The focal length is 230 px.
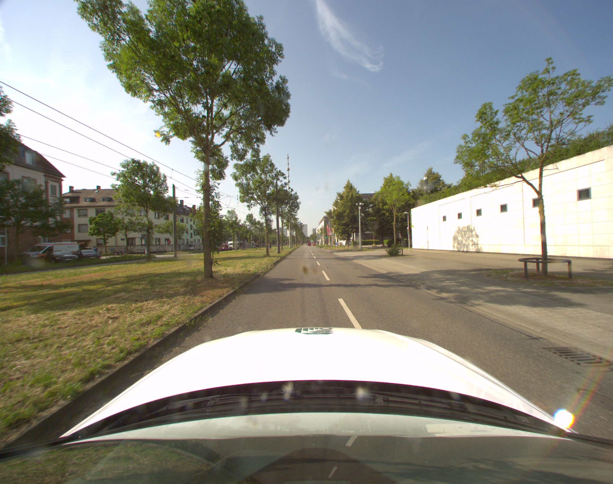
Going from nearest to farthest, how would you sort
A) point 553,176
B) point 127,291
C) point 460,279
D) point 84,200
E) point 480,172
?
point 127,291 → point 460,279 → point 480,172 → point 553,176 → point 84,200

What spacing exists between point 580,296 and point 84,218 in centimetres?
6879

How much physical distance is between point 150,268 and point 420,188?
39.0 meters

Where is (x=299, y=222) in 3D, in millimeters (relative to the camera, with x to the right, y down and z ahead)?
(-3736, -5786, 74667)

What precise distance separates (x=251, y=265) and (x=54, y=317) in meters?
9.74

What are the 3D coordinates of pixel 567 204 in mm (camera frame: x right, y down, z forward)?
(14466, -2034, 12941)

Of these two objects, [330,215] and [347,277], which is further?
[330,215]

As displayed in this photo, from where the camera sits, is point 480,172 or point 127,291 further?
point 480,172

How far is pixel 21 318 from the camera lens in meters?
4.52

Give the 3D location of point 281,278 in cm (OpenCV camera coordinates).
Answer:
(-122, 157, 965)

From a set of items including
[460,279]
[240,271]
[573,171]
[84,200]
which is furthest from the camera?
[84,200]

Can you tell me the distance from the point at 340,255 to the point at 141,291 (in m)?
20.6

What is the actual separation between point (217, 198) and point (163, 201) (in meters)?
17.1

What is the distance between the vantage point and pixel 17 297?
6433 millimetres

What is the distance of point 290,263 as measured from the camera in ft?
53.2

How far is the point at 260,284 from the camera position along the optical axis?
26.8ft

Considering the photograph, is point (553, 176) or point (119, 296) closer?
point (119, 296)

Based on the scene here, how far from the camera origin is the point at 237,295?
21.4 feet

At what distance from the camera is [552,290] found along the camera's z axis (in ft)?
20.1

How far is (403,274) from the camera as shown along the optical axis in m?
10.2

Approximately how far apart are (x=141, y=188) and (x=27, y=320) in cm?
2086

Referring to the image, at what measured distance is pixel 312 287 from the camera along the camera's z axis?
24.9ft

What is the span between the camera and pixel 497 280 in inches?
306
